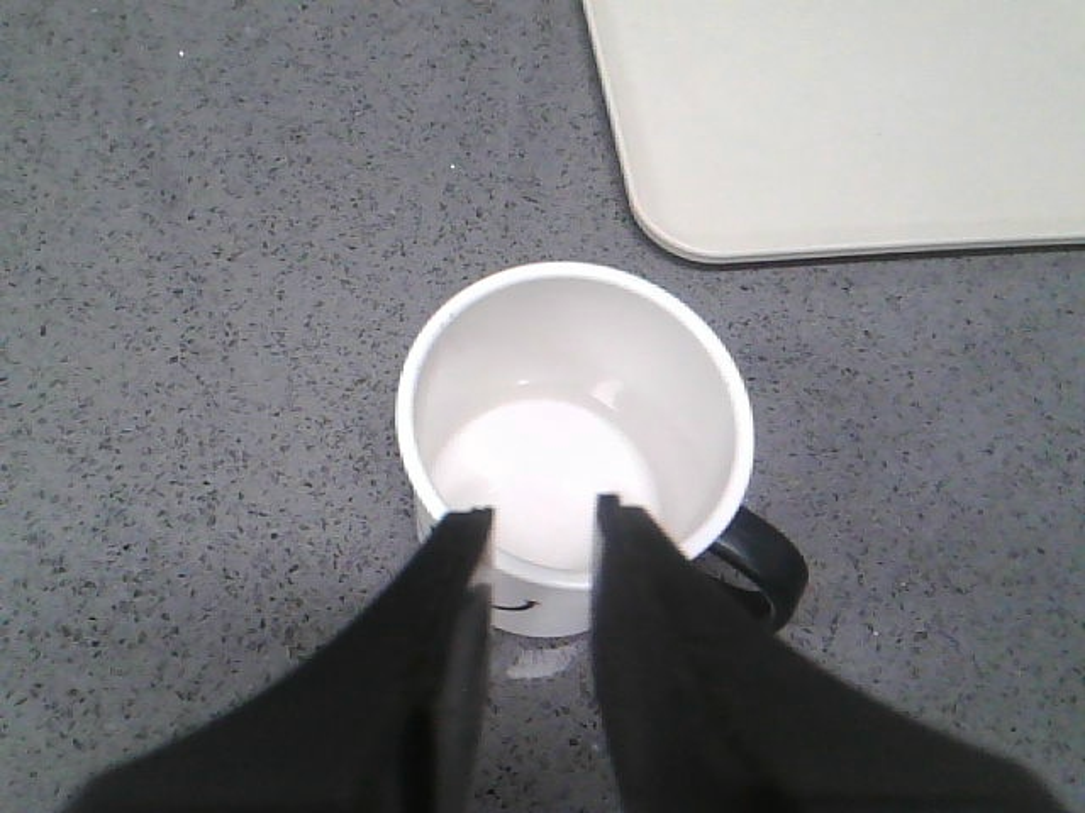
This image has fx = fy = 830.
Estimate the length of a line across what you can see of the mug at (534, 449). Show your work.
Real span ≈ 9.1 cm
Edge pixels: (402, 456), (753, 440)
Span in pixels = sqrt((753 - 402)^2 + (456 - 440)^2) = 351 px
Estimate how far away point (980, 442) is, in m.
0.325
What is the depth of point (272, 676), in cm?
25.7
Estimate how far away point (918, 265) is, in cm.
36.3
